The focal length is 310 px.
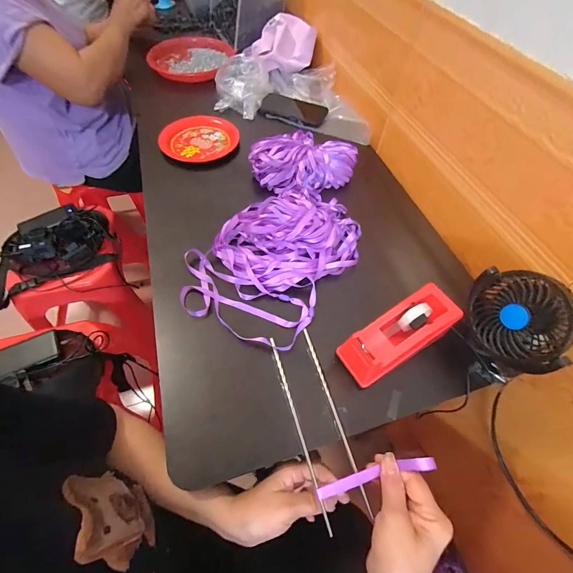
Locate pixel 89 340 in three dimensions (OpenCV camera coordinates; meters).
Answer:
(-0.453, 0.124, 0.702)

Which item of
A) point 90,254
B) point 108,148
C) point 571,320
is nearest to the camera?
point 571,320

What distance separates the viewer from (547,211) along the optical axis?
0.40 meters

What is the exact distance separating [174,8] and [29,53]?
0.87 meters

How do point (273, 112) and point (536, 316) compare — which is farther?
point (273, 112)

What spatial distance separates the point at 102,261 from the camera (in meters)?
0.87

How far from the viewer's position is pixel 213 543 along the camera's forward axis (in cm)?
42.3

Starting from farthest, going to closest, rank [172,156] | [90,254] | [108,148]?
1. [108,148]
2. [90,254]
3. [172,156]

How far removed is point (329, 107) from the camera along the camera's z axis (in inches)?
29.95

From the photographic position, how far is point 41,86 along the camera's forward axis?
0.80 meters

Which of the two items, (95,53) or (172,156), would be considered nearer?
(172,156)

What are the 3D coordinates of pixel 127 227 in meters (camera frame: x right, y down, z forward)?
(-0.677, -0.253, 1.303)

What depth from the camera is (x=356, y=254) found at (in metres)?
0.51

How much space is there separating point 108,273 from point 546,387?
97.9cm

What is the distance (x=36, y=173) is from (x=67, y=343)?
0.69 meters

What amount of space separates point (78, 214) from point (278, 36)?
2.472ft

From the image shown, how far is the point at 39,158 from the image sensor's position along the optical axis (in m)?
0.94

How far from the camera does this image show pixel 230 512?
0.34 m

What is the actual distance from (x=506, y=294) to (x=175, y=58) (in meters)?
1.09

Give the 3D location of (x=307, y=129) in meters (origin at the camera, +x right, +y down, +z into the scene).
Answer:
(0.050, -0.378, 0.737)

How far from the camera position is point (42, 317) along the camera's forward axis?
87.7cm

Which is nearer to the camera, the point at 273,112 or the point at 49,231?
the point at 273,112

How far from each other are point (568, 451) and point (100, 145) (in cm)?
127.9
